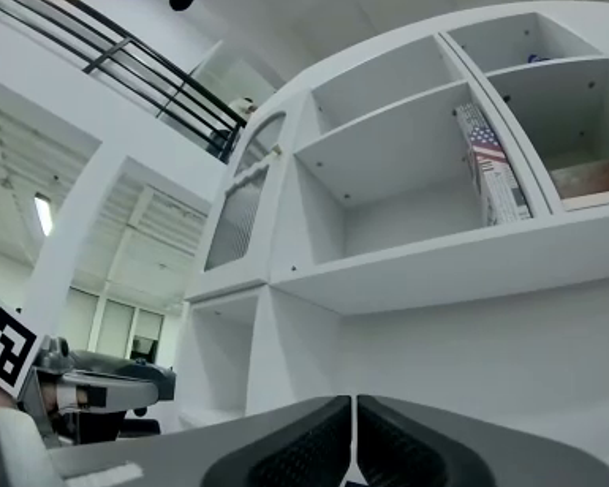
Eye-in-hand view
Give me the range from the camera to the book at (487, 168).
25.1 centimeters.
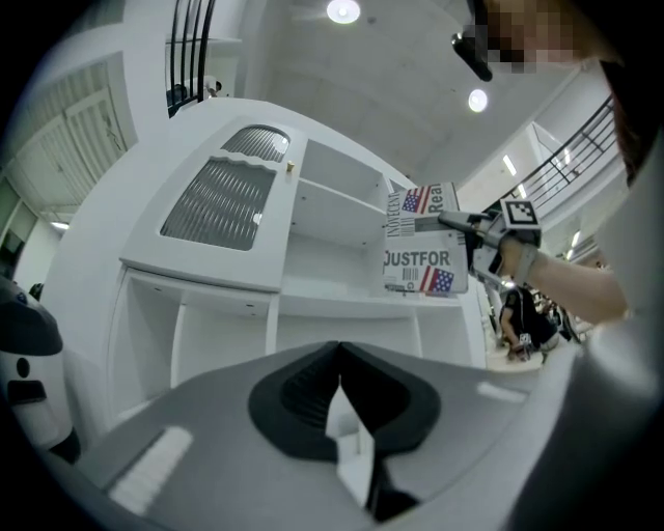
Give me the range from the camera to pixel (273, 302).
24.8 centimeters.
